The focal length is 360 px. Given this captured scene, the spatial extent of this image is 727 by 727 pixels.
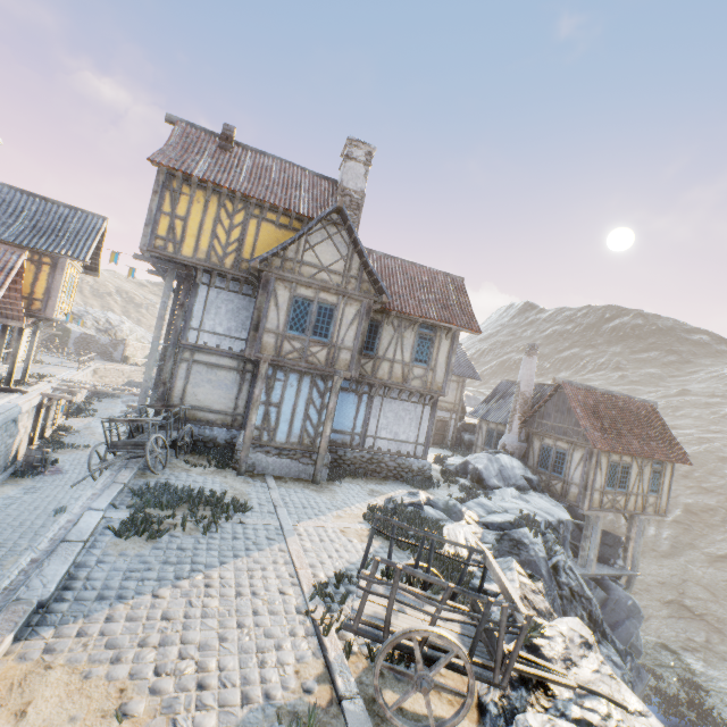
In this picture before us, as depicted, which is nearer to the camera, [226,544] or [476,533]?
[226,544]

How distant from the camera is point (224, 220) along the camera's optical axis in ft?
45.2

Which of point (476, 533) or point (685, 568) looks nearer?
point (476, 533)

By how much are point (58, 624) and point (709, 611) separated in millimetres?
38757

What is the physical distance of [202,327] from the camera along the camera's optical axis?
1416cm

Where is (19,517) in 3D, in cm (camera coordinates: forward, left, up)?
(1097, 1037, -464)

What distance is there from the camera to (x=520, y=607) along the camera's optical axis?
169 inches

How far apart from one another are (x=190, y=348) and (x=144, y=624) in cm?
1049

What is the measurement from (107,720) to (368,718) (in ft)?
9.15

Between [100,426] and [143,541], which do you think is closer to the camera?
[143,541]

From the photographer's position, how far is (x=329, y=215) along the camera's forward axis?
524 inches

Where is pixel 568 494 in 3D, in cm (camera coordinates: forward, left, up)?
(1797, -1014, -649)

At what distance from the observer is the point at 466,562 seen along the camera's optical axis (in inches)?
229

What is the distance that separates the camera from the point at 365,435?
15.6 metres

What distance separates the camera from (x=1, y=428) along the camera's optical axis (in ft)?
45.7

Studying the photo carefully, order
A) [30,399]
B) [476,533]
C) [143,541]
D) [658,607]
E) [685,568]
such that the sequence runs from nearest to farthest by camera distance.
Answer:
[143,541]
[476,533]
[30,399]
[658,607]
[685,568]

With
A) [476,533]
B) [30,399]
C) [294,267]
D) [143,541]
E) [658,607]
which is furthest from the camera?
[658,607]

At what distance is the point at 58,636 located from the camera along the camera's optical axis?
181 inches

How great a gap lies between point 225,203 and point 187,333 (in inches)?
202

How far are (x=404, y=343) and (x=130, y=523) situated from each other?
1112cm

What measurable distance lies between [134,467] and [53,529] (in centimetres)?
387

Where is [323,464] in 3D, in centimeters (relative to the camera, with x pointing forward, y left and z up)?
(1299, 144, -359)

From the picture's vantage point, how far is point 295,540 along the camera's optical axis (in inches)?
328
